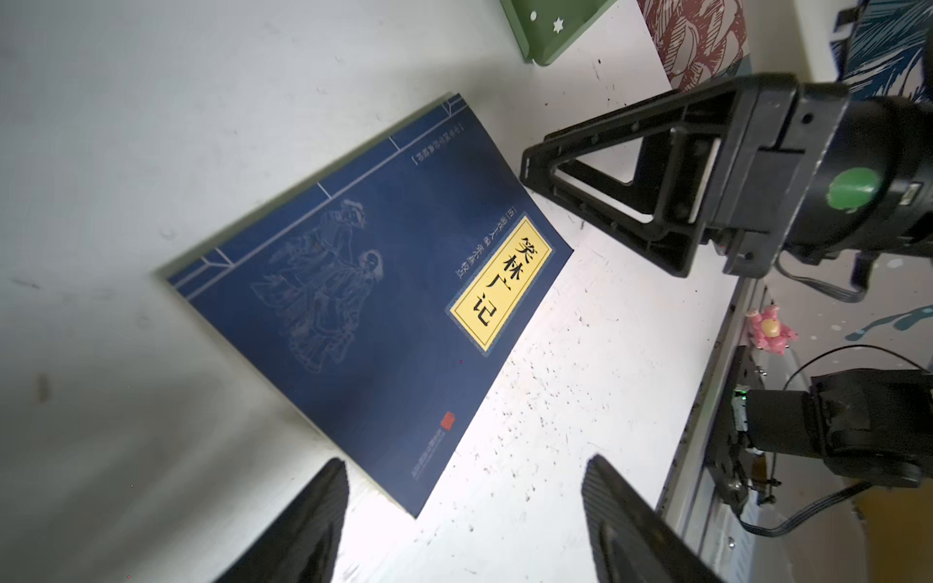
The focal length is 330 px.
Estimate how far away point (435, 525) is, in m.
0.164
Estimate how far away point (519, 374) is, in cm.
21.4
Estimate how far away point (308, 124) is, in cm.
16.3
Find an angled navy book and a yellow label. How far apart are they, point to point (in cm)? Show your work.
Angled navy book: pixel (377, 292), depth ≈ 15.5 cm
Yellow label: pixel (484, 306), depth ≈ 19.0 cm
Gap across the image ≈ 5.3 cm
Depth gap = 19.0 − 15.5 = 3.5 cm
Straight-line distance = √(gap across the image² + depth gap²) = √(5.3² + 3.5²) = 6.4 cm
